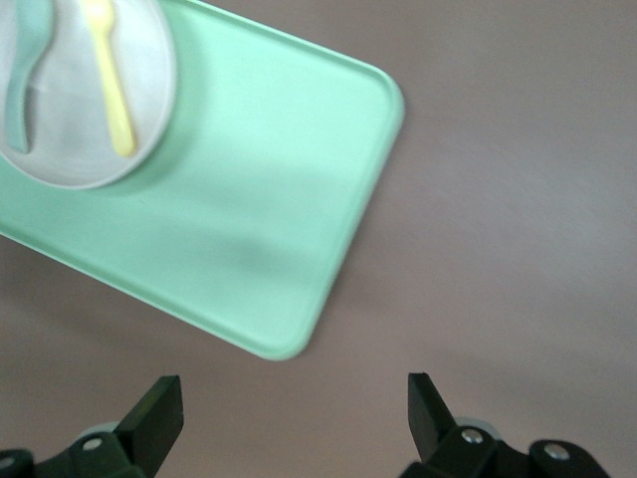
From the viewpoint of this shot, is the point at [588, 408] under 10 centimetres away?

no

In the actual world, the point at [435, 361] is how far from the point at [405, 199]? Use a full sentence.

The point at [405, 199] lies at a distance from the point at [435, 361] of about 14.4 centimetres.

Say the depth of the point at [219, 21]. Use a full sentence.

The estimated depth of the point at [219, 21] from the camera is 32.0 centimetres.

What's the range from the camera to the point at [18, 397]? Use a full sentence.

The image puts the point at [18, 397] at a depth of 41.3 centimetres.

The point at [1, 155] to the point at [18, 397], how far? Use a full sentence.

Measured in 3D, the distance from the point at [1, 155] to the point at [18, 397] is 25.7 centimetres.

